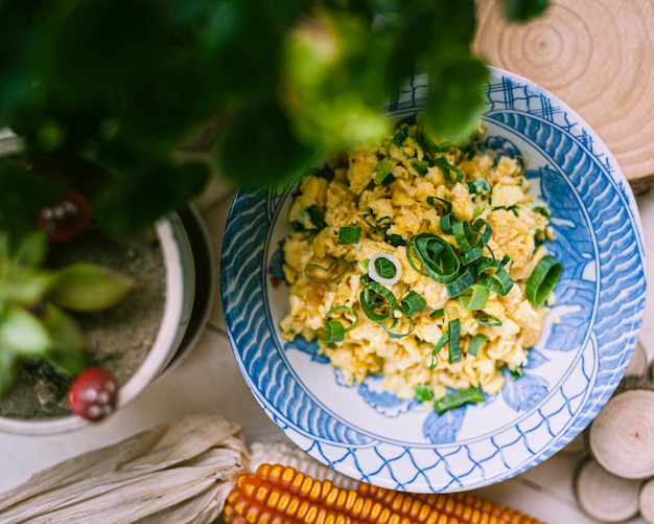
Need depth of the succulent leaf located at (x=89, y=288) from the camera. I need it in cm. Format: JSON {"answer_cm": 36.5}
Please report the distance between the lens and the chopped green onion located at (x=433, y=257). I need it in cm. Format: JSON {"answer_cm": 45.8}
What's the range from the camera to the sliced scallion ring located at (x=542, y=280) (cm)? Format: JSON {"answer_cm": 47.9}
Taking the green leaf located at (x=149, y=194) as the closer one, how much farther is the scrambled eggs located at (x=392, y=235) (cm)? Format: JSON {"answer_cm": 13.5}
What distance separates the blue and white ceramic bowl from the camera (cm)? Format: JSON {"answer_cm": 48.0}
